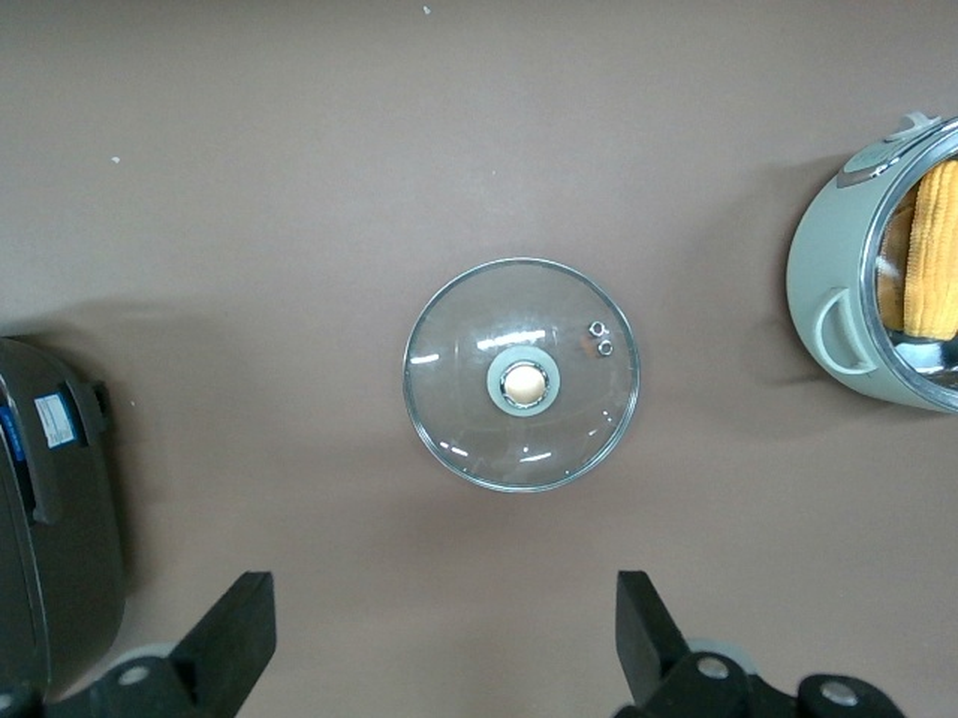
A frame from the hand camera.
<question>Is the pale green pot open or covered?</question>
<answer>Open</answer>
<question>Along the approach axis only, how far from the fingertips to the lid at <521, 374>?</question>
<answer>The lid at <521, 374> lies ahead of the gripper tips, along the gripper axis, by 39.5 cm.</answer>
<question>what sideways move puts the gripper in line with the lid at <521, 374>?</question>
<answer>Compared with the fingertips, the lid at <521, 374> sits off to the side by 4.6 cm right.</answer>
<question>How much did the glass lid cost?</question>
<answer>Can't tell from the photo.</answer>
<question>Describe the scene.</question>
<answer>A round, clear lid with a central knob lies on a plain grey-brown surface. To the right is a pale green pot with corn inside, and at the left edge is a dark object with a white and blue label. Two black gripper fingers reach in from the bottom.</answer>
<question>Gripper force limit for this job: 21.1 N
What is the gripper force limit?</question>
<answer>21.1 N</answer>
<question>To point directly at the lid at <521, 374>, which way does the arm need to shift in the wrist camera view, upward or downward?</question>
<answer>From the wrist cam's viewpoint, getting the tool on the lid at <521, 374> means going up.</answer>
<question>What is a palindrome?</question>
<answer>It is a word or phrase that reads the same forwards and backwards.</answer>
